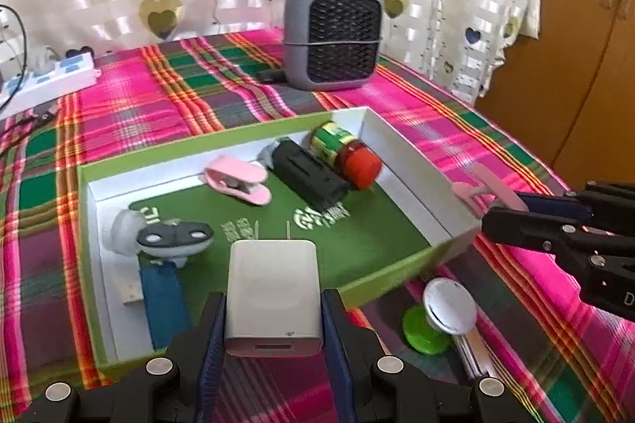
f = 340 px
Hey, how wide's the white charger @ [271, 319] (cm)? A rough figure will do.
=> 3 centimeters
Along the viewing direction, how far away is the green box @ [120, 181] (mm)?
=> 232 millimeters
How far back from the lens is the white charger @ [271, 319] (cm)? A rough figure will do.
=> 11 centimeters
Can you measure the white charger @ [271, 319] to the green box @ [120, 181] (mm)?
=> 176 millimeters
